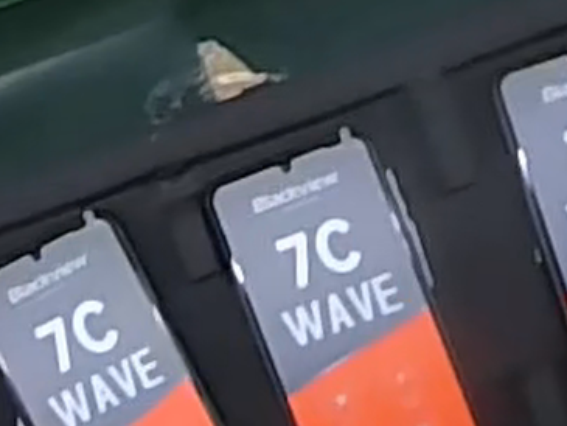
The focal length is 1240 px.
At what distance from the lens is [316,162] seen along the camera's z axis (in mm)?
546

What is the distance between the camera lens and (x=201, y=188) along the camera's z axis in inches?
21.63

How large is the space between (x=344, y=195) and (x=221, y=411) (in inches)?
4.24

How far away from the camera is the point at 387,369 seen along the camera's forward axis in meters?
0.539

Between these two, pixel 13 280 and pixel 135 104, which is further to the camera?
pixel 135 104

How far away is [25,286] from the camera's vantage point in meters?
0.538

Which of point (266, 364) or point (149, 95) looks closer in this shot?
point (266, 364)

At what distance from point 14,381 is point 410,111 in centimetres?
21.1

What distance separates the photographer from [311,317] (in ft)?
1.769

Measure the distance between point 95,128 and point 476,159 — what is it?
27.2 cm

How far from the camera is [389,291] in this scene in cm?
54.0

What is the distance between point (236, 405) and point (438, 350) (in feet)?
0.296

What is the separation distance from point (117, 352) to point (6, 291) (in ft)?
0.184

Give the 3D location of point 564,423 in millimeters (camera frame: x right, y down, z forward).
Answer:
(119, 90, 537)

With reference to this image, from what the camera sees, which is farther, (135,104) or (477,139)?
(135,104)

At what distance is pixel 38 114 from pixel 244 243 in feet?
0.820

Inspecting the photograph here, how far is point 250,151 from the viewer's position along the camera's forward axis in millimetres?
550

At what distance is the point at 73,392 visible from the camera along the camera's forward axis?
53.4cm

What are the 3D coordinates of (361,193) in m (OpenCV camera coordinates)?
(0.033, -0.008, 0.541)

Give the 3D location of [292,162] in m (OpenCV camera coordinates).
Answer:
(0.004, -0.022, 0.548)

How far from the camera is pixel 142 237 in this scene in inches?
21.52
